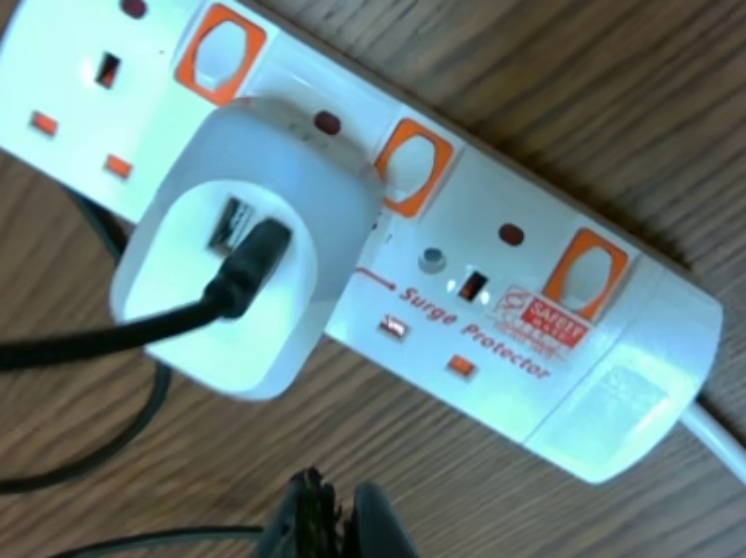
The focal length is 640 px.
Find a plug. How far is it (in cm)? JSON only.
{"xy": [258, 221], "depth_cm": 13.6}
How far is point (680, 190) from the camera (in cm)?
17.8
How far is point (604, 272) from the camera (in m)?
0.166
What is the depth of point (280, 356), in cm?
14.9
